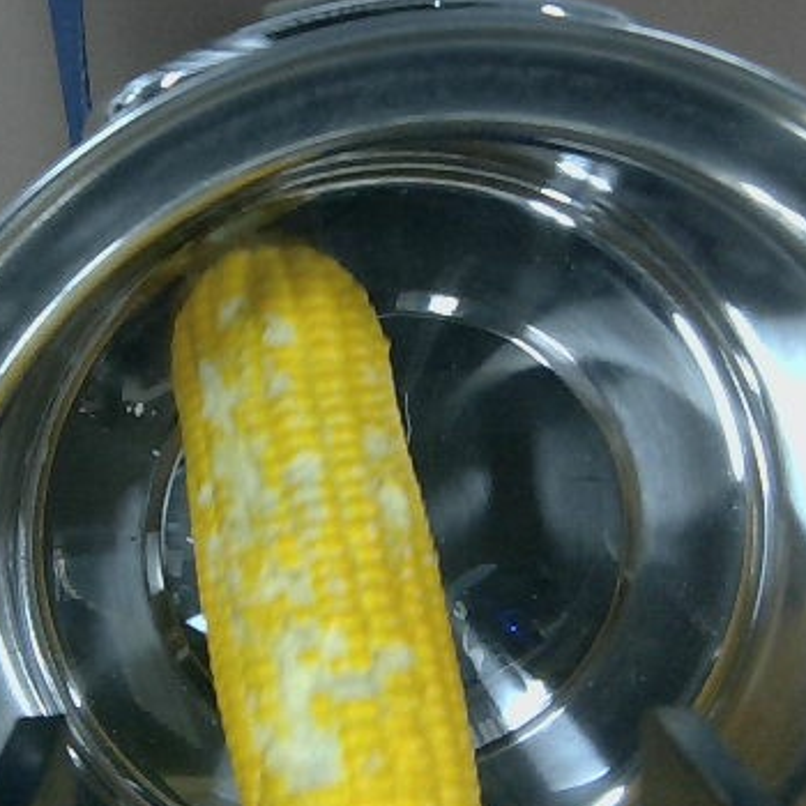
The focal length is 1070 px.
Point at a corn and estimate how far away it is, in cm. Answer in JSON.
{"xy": [335, 666], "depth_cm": 21.0}
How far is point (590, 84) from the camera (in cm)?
18.3
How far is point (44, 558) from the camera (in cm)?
25.9
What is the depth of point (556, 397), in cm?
28.7
